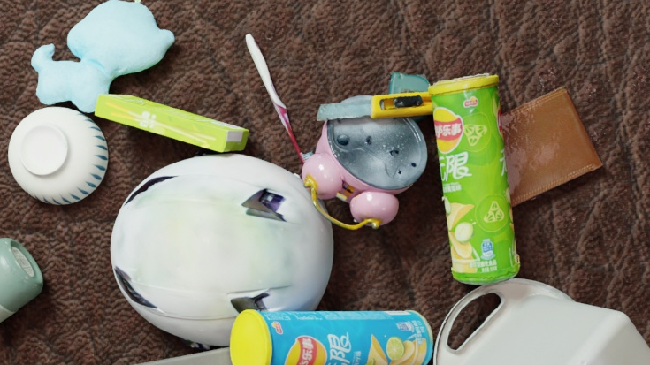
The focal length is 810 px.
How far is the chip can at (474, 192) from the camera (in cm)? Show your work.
Opposite edges: (462, 77), (486, 284)
Actual span across the view ≈ 22.3 cm
Apparent span = √((486 - 462)² + (284 - 77)²) = 208 px
Distance from the camera = focal length × actual span / apparent span = 810 × 22.3 / 208 = 86.8 cm
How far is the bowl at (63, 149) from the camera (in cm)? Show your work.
Opposite edges: (7, 155), (108, 155)
Actual span across the view ≈ 11.8 cm
Apparent span = 108 - 7 = 101 px
Distance from the camera = focal length × actual span / apparent span = 810 × 11.8 / 101 = 94.6 cm
